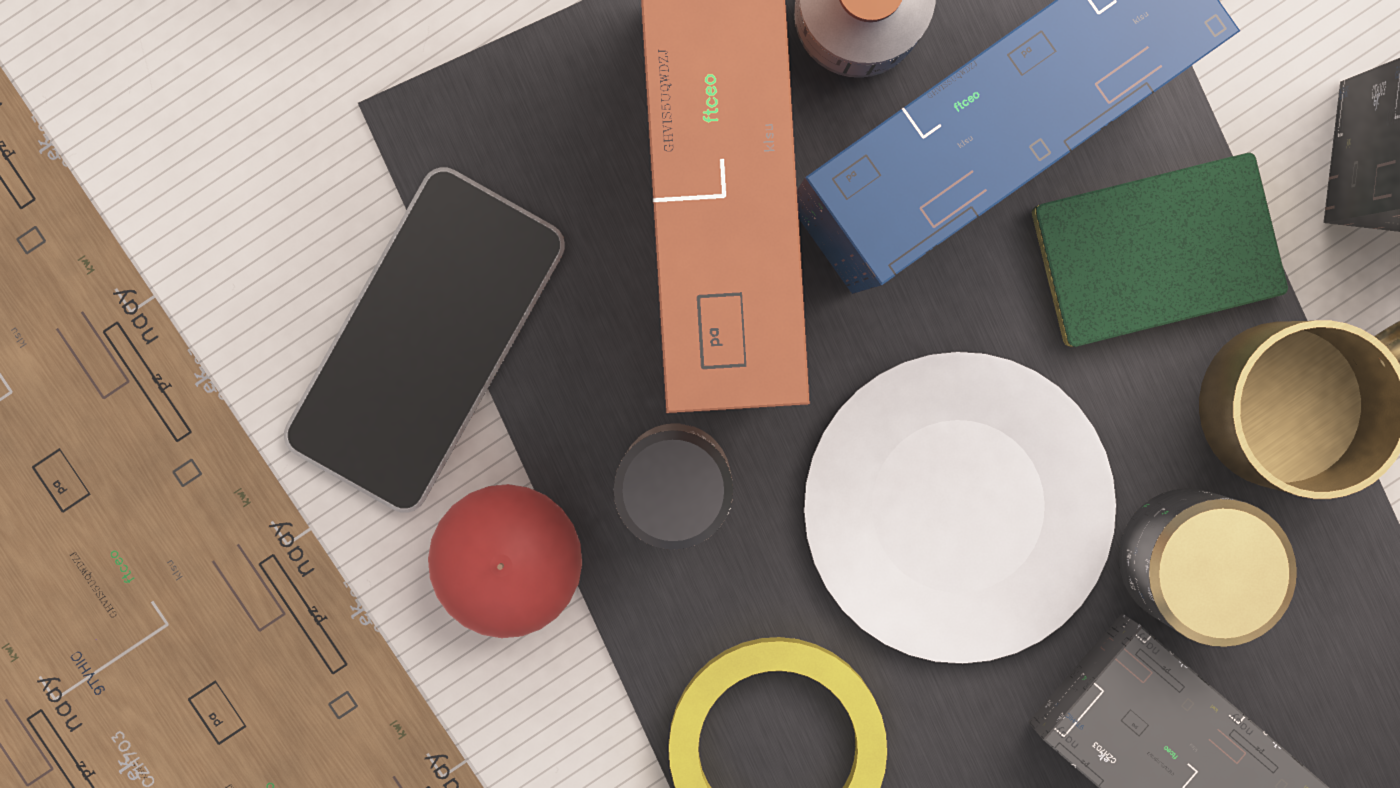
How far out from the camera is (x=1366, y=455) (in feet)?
5.32

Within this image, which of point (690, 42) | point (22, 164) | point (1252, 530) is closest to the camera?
point (690, 42)

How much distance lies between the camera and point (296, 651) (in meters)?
2.52

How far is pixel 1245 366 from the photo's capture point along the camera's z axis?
1.57 m

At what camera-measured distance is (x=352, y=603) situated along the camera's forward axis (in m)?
2.52

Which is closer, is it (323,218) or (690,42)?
(690,42)

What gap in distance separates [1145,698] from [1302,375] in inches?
7.26

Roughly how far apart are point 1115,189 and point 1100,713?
0.25 m

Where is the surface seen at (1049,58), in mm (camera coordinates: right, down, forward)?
(141, -135, 1405)

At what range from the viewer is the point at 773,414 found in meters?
1.68

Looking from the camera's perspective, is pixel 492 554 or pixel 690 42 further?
pixel 492 554

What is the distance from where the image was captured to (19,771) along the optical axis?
99.24 inches

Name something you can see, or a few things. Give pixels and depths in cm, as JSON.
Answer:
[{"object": "box", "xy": [997, 127], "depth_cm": 140.5}, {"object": "sponge", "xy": [1159, 250], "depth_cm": 165.2}]

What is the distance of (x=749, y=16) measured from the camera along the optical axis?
1.35 m

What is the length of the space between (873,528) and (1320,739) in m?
0.24

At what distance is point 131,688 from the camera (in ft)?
8.27

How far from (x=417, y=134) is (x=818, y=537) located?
0.27 m

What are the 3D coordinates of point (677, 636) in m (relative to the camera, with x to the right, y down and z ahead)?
(-0.011, 0.117, 1.682)
